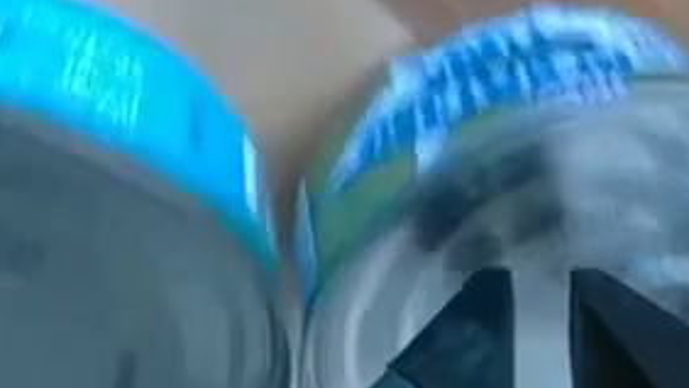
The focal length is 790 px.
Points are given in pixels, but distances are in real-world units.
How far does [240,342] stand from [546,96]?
0.057m

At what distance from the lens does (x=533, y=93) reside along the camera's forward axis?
10.9cm

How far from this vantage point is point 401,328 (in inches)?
4.88

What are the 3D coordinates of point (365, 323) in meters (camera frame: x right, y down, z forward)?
(0.004, 0.020, 0.122)

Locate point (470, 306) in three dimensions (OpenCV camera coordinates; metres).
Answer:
(0.015, 0.013, 0.090)

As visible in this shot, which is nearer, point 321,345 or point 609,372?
point 609,372

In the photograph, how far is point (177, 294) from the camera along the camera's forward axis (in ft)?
0.374

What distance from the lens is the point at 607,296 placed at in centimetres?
9.1

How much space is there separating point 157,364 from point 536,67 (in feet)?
0.229

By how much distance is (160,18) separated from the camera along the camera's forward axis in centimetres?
12.1

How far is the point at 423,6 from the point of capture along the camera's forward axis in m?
0.124

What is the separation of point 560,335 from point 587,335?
0.039 meters

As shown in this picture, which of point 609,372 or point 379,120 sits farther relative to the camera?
point 379,120

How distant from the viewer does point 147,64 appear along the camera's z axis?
0.114 metres

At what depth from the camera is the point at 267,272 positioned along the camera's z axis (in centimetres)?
11.5

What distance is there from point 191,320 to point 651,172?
0.070 m

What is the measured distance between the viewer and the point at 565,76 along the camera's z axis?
11.0 cm

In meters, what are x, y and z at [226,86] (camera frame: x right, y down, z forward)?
(-0.018, -0.017, 0.129)

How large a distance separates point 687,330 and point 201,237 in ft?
0.205

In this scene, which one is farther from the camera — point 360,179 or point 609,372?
point 360,179
